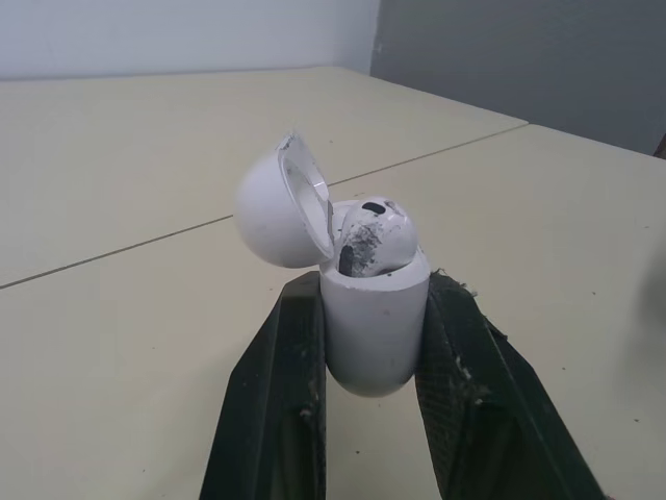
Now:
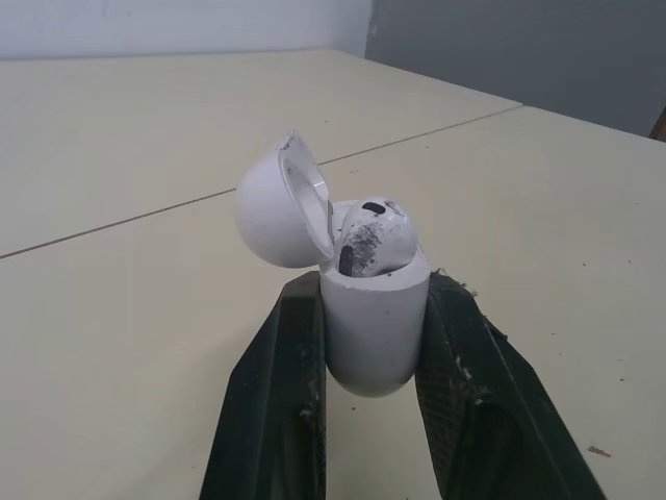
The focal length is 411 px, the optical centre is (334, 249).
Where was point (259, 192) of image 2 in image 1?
moved
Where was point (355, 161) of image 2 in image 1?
[360, 182]
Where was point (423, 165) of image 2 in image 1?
[427, 185]
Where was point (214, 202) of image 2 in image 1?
[220, 224]
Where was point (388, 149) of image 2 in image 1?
[393, 169]
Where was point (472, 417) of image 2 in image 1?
on the gripper
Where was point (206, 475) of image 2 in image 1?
on the gripper
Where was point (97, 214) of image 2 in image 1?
[103, 236]
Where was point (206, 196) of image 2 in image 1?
[212, 218]
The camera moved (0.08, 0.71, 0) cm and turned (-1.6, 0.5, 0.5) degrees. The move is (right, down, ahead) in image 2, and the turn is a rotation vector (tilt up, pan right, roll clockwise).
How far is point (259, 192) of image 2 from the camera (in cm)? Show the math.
Same point in image 1: it moved, so can't triangulate
Estimated depth ≈ 6.8 cm
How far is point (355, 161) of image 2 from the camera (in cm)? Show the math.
Same point in image 1: (360, 182)
Lens distortion: small
Corrected for the turn = (360, 182) rotated by (1.6, -0.5, -0.5) degrees = (356, 170)
Parallax in y = 170 − 161 = 9 px, too small to triangulate
Estimated depth ≈ 32.5 cm
